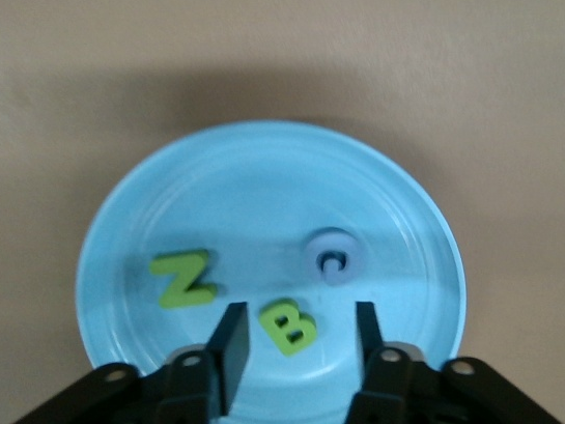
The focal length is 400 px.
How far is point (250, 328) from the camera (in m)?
0.228
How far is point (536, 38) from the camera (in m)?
0.207
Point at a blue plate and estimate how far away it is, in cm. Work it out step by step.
Location: (256, 196)
Endpoints: (78, 272), (462, 272)
Apparent size = 462 − 78 = 384 px
Physical size ≈ 19.4 cm
Depth = focal length × physical size / apparent size = 400 × 19.4 / 384 = 20.2 cm
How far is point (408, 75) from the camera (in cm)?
20.9
